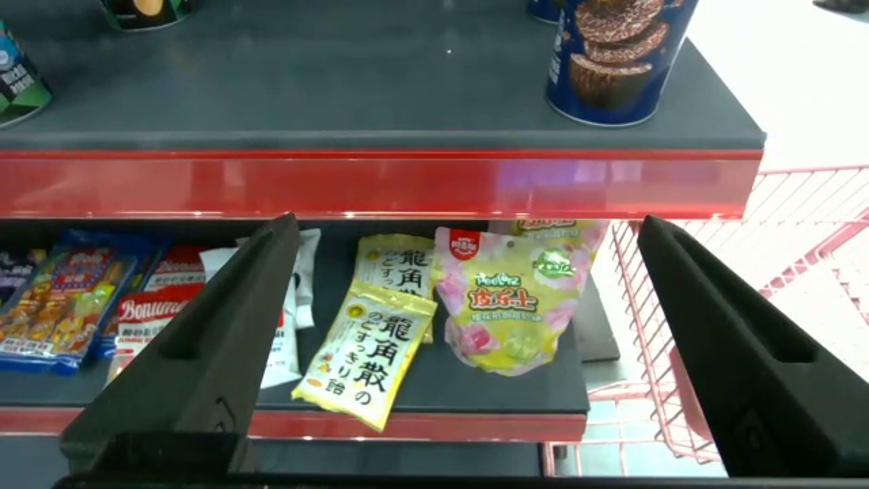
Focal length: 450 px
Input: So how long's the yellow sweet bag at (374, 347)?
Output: I'd say 0.18 m.
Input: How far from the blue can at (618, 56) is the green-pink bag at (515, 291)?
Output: About 0.33 m apart.
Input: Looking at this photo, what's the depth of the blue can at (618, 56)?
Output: Looks like 0.22 m.
